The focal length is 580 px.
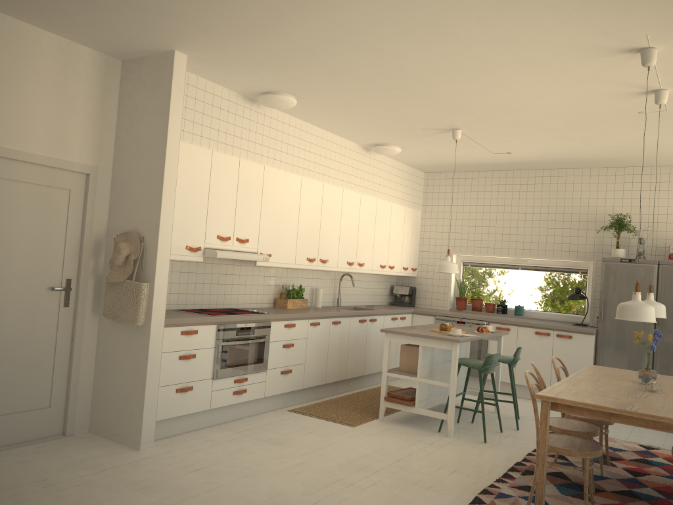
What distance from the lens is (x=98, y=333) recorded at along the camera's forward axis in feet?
14.8

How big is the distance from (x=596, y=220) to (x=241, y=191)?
4521 mm

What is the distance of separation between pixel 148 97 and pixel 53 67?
66 centimetres

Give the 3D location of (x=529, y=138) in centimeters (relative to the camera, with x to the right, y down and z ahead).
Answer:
(200, -114, 606)

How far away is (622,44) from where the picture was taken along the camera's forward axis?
140 inches

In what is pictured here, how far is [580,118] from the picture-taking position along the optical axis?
521 cm

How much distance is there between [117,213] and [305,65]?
1.83 meters

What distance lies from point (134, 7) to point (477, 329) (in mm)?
4205

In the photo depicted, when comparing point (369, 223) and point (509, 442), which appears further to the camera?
point (369, 223)

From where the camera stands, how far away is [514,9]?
10.6 ft

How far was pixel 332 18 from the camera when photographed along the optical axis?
351 cm

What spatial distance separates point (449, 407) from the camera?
16.8 feet

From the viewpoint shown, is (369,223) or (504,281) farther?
(504,281)

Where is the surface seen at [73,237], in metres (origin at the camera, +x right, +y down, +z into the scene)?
(-1.96, -0.08, 4.34)

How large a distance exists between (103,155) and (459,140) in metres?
3.69

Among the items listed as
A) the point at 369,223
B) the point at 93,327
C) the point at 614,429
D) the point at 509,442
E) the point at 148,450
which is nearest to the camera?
the point at 148,450

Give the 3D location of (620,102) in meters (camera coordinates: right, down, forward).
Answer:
(2.28, -1.17, 4.68)

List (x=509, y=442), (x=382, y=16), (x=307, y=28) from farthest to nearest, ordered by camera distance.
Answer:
1. (x=509, y=442)
2. (x=307, y=28)
3. (x=382, y=16)

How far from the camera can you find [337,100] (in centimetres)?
523

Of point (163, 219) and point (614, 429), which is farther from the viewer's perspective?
point (614, 429)

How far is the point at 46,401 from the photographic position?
4.23 metres

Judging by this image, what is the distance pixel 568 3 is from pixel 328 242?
3.87 metres

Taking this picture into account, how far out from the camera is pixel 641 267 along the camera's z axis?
646 centimetres
